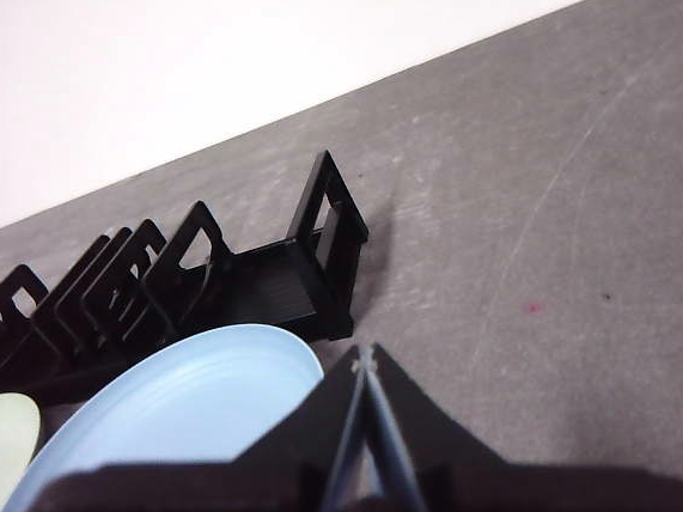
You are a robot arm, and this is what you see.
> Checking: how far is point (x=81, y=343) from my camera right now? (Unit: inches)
15
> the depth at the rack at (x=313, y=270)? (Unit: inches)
13
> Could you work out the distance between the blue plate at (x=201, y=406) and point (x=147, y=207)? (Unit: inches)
19
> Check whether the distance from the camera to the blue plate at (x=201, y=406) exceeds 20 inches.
No
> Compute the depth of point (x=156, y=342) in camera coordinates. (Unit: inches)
15
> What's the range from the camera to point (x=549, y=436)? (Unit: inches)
9
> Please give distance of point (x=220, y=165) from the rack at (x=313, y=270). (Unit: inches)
19
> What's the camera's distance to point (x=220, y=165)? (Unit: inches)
30
